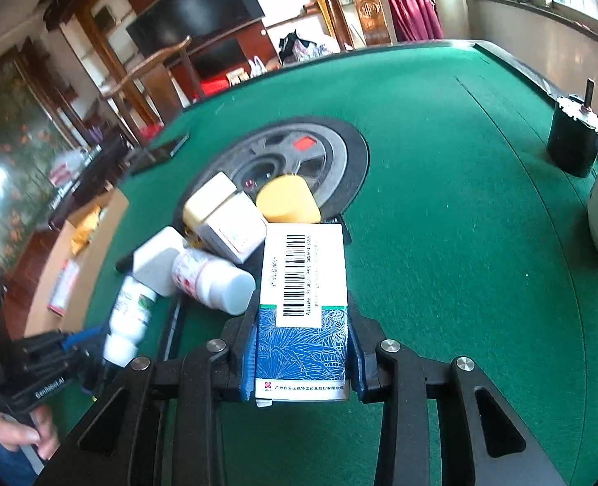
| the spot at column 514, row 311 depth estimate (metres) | 0.104 |
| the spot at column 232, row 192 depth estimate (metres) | 0.193 |
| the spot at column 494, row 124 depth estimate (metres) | 0.189 |
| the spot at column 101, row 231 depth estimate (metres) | 0.299 |
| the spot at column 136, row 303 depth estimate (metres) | 0.178 |
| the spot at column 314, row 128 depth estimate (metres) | 0.283 |
